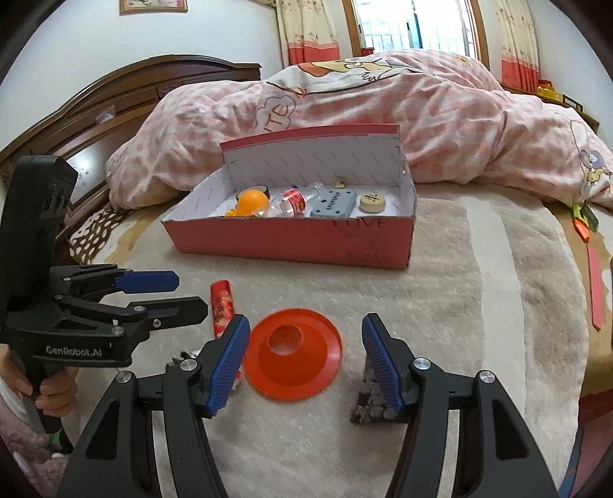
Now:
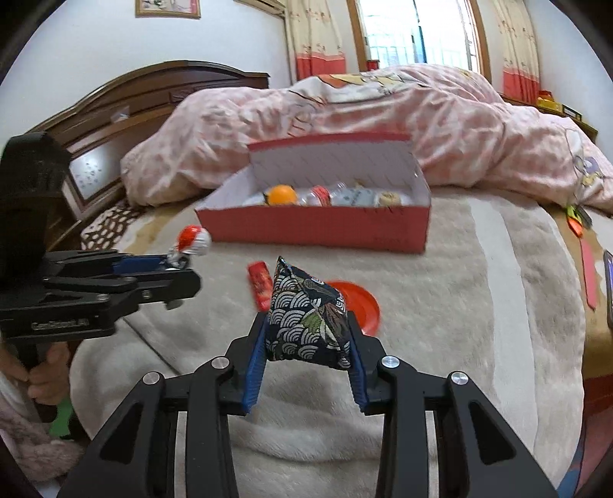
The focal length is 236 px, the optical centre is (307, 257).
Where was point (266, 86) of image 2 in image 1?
[255, 77]
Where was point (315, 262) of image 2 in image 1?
[282, 282]
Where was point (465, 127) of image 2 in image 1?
[461, 117]
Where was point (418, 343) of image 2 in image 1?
hidden
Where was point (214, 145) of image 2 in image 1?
[188, 146]
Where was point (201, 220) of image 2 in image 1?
[168, 231]
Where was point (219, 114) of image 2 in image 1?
[194, 112]
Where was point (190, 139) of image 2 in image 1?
[165, 140]
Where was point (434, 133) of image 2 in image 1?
[425, 124]
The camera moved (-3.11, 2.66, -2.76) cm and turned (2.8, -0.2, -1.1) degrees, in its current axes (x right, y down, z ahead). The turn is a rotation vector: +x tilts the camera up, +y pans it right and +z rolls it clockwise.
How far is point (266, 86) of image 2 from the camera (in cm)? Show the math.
In image 1: (255, 77)
Lens distortion: too large to triangulate
Estimated depth ≈ 171.9 cm
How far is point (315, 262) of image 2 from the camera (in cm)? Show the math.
In image 1: (282, 282)
Lens distortion: small
Without the rotation = (282, 282) rotated by (-2.8, 0.2, 1.1) degrees = (282, 293)
Disparity in x = 282 - 315 = -33 px
Pixels from centre = 282 - 307 = -25 px
Depth = (focal length * move right - pixels from centre * move ahead) / disparity = (236 * (-3.11) - (-25) * (-2.76)) / (-33) = (-733.96 - 69) / (-33) = -802.96 / (-33) = 24.3 cm
